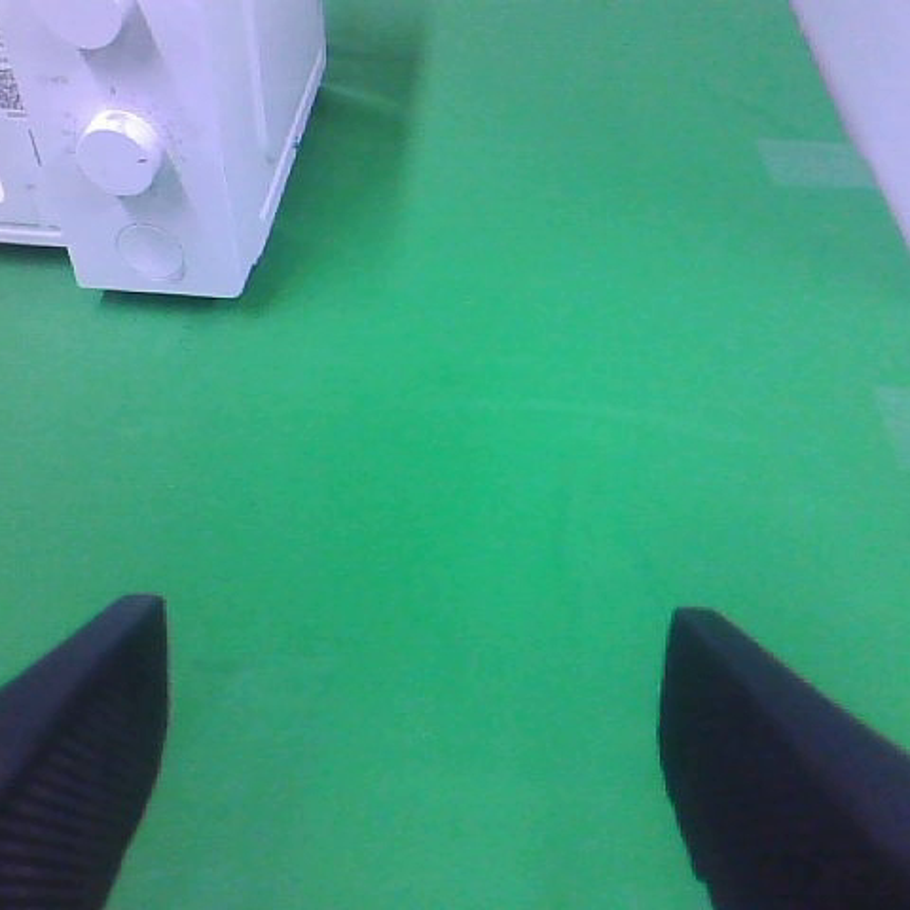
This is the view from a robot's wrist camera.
Operator question: how far should I jog the arm left/right and up/down to center on the white microwave at [179, 135]?
=> left by 110 millimetres, up by 38 millimetres
Measured only along the gripper's pointing direction, how far away from the fingertips is the white microwave at [179, 135]?
=> around 373 millimetres
